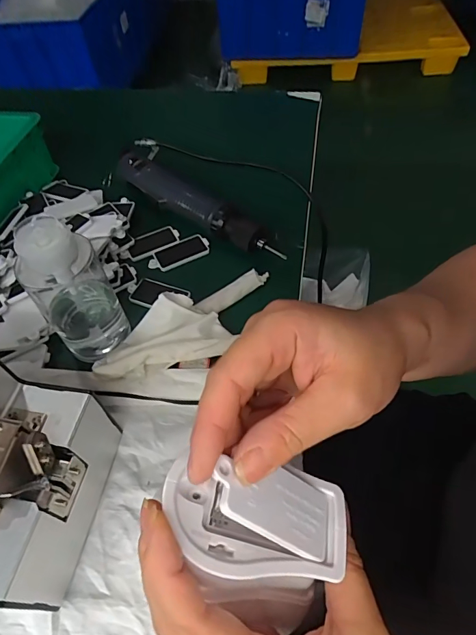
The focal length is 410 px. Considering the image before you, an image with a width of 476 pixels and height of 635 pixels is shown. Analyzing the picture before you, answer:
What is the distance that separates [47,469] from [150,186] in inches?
13.86

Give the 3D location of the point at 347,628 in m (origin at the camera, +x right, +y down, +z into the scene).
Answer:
(0.047, 0.135, 0.179)

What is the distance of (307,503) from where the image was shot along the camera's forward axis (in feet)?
0.654

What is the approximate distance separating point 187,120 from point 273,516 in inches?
29.62

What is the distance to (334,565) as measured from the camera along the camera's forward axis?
0.616 ft

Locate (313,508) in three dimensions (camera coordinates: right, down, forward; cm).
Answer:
(3.7, 9.3, 20.1)

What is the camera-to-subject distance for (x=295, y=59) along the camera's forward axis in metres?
1.938

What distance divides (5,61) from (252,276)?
172.9 cm

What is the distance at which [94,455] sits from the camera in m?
0.333

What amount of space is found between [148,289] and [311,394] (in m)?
0.293

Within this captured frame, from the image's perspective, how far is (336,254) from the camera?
94.3 cm

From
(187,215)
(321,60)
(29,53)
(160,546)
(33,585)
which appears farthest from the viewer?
(321,60)

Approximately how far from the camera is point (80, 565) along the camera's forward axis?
0.296 meters

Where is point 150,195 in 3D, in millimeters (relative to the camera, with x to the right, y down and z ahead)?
(-106, -148, 500)

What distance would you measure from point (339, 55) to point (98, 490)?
2.189 metres

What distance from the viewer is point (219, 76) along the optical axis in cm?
201.2

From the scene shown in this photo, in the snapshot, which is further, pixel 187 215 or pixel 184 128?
pixel 184 128

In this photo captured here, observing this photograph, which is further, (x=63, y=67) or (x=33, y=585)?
(x=63, y=67)

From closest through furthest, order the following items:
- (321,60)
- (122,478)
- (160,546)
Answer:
(160,546), (122,478), (321,60)

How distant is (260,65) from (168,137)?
143.8cm

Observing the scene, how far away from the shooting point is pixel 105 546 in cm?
30.1

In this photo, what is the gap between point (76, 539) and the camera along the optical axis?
30.2 cm
